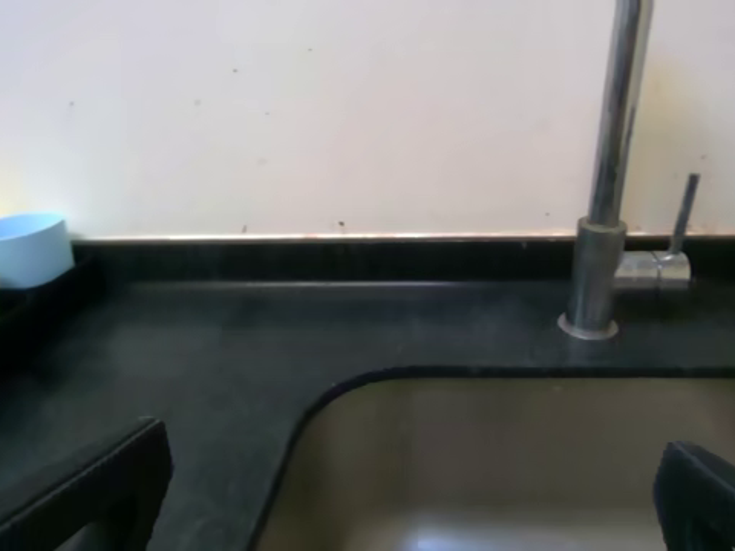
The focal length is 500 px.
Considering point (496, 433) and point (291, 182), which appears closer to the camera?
point (496, 433)

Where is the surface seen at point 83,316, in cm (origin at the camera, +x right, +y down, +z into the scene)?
(-27.9, 4.0, 52.1)

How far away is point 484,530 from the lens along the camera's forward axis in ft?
1.318

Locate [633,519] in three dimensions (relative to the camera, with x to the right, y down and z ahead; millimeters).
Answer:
(222, 205, 396)

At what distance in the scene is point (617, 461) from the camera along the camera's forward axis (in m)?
0.394

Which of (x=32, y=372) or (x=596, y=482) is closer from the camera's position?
(x=596, y=482)

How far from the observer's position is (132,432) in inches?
3.64

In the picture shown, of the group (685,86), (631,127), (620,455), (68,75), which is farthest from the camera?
(68,75)

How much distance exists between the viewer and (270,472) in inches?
12.31

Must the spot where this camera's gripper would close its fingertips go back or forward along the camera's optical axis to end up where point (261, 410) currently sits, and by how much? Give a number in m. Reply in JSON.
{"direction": "forward", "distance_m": 0.269}

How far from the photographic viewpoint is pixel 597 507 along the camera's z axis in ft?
1.342

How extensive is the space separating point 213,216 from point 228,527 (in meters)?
0.348

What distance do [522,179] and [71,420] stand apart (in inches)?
16.93

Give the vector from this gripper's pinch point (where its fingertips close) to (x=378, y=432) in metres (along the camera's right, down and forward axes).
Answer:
(0.001, 0.090, 0.302)

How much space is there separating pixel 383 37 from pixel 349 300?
24.6cm

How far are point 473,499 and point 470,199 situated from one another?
28.1cm

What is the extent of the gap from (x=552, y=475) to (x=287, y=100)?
414mm

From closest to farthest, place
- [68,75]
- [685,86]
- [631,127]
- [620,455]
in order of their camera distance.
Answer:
[631,127], [620,455], [685,86], [68,75]

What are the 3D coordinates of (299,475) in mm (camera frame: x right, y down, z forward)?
(-44, 131, 331)

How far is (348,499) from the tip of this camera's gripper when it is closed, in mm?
319

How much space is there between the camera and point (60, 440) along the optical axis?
14.37 inches

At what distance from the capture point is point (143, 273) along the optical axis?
574mm

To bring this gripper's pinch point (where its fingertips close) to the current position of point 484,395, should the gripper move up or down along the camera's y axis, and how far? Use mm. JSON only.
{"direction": "down", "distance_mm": 61}

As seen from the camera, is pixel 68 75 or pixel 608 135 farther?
pixel 68 75

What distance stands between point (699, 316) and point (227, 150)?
477mm

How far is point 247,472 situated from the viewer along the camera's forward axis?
0.313m

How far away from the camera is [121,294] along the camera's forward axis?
21.93 inches
